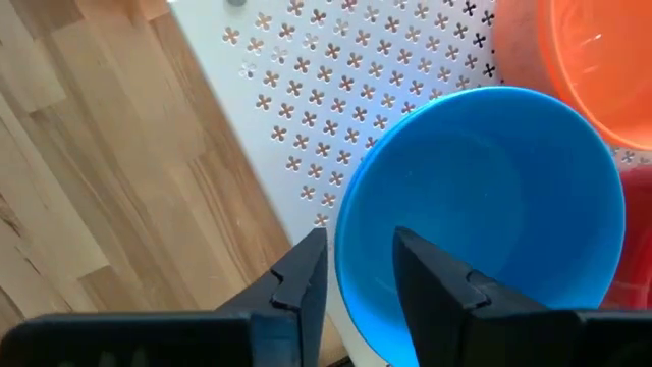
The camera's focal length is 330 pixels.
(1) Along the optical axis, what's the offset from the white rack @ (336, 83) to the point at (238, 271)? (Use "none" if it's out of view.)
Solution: The point at (238, 271) sits 0.169 meters further back.
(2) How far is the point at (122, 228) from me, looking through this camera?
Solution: Maybe 0.304 meters.
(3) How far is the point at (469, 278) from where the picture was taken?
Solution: Depth: 0.070 meters.
